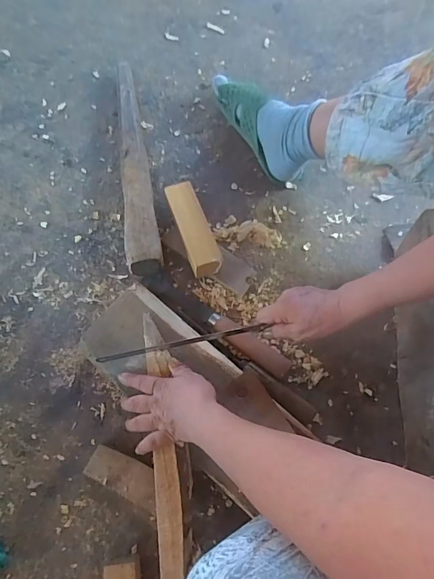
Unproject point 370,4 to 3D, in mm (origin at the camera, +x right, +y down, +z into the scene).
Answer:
(342, -614, 958)

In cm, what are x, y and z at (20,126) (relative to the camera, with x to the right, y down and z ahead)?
(-35.6, -28.3, 75.6)

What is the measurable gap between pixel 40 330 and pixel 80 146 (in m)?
0.344

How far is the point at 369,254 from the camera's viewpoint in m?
0.664

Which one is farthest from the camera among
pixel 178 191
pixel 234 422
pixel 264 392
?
pixel 178 191

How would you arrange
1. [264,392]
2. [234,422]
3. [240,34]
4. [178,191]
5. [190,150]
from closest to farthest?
1. [234,422]
2. [264,392]
3. [178,191]
4. [190,150]
5. [240,34]

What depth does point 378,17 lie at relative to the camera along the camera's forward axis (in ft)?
3.086

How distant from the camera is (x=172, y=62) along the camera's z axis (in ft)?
2.746

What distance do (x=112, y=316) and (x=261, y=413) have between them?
0.809ft

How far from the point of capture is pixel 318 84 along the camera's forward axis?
84.2 centimetres

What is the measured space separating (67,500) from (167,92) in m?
0.732

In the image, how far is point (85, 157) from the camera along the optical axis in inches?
28.53

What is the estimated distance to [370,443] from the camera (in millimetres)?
536

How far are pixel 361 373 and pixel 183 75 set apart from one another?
0.656 m

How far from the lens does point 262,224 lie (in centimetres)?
67.4

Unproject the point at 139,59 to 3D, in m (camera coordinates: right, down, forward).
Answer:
(-0.152, -0.437, 0.835)

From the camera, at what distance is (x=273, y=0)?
0.943 m

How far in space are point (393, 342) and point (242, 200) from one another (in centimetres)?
34.1

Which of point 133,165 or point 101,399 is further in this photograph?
point 133,165

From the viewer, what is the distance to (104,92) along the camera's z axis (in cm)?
80.1

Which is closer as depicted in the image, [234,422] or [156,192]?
[234,422]

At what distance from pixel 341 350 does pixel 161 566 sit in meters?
0.382
